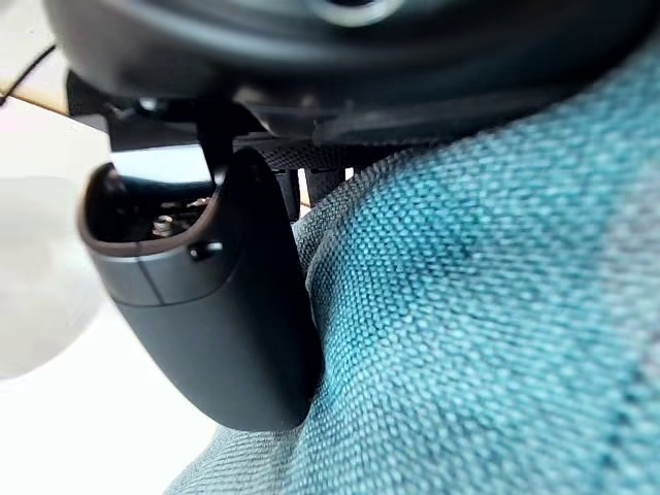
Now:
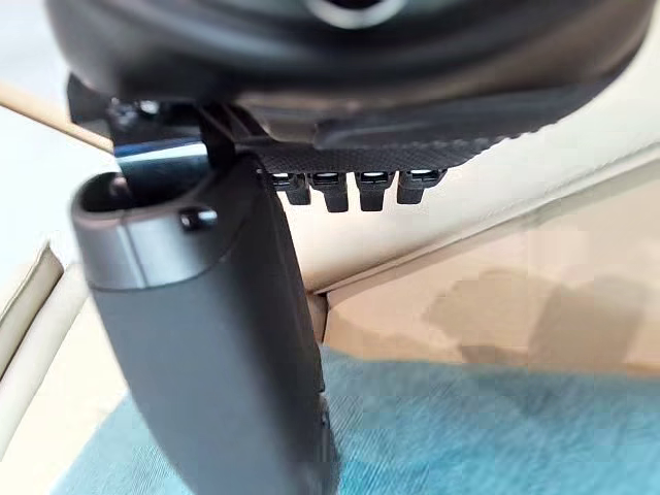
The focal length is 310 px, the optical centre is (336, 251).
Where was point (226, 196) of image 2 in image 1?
on the gripper
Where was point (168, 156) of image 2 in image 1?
moved
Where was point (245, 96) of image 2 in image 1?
on the gripper
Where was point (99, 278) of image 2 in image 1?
on the gripper
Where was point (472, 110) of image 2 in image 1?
on the gripper
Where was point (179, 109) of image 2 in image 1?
on the gripper
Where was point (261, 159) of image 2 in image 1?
on the gripper
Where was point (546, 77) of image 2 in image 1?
on the gripper
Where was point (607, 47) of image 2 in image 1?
on the gripper
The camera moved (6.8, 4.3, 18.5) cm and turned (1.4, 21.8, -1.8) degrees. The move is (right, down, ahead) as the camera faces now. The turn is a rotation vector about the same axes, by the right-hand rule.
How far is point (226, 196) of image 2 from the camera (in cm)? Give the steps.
Match in image 1: it moves with the camera, so can't triangulate
Estimated depth ~ 5.2 cm
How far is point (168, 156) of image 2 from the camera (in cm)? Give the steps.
Match in image 1: it moved, so can't triangulate
Estimated depth ~ 5.2 cm
